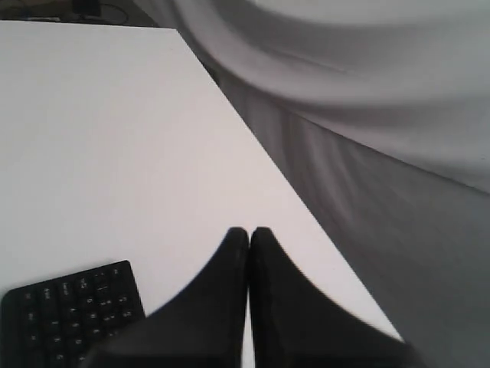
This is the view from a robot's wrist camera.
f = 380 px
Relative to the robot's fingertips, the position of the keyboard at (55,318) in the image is lower.
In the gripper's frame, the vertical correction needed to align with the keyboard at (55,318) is 22.7 cm down.
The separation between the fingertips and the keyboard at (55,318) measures 38.8 cm.
